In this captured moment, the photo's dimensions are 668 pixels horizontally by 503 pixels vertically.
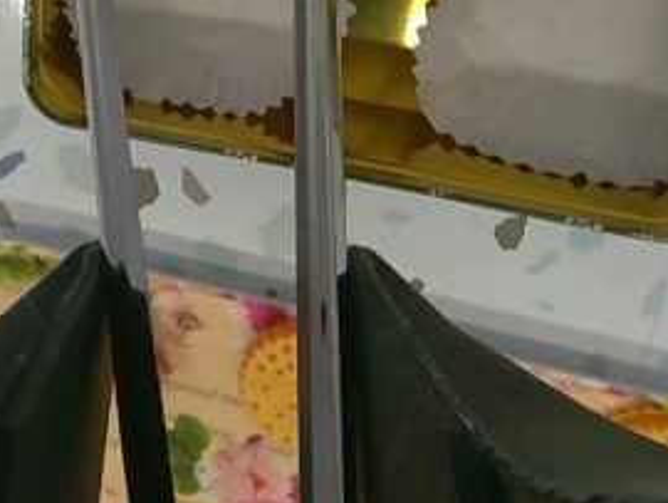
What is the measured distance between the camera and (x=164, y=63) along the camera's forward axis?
0.843 feet

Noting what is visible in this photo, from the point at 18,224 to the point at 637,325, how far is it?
0.657 feet

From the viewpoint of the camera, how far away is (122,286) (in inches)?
5.17

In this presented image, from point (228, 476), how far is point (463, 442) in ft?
0.95

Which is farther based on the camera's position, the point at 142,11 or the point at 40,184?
the point at 40,184

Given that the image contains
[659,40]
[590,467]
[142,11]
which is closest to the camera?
[590,467]

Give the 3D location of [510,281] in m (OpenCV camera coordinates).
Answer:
(0.053, 0.008, 0.303)

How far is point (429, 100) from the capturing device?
251 millimetres

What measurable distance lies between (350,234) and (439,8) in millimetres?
88

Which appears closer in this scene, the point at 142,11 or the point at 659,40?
the point at 659,40

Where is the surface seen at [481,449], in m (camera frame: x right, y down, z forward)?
(0.011, 0.015, 0.076)

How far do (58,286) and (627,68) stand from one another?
16.9 centimetres

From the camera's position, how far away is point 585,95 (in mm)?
249

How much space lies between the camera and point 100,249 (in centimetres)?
13.9

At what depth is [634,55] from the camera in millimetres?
241

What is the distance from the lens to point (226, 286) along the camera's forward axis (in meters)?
0.32

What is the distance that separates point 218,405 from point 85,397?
0.23m

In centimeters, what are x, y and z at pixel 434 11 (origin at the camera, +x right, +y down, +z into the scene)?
(2.4, -5.9, 23.8)

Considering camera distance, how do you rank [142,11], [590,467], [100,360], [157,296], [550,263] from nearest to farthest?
[590,467] < [100,360] < [142,11] < [550,263] < [157,296]

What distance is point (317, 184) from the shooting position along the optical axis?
14.3 centimetres

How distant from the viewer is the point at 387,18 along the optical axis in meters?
0.24

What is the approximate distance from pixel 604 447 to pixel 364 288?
5.2 cm

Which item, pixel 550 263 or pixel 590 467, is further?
pixel 550 263
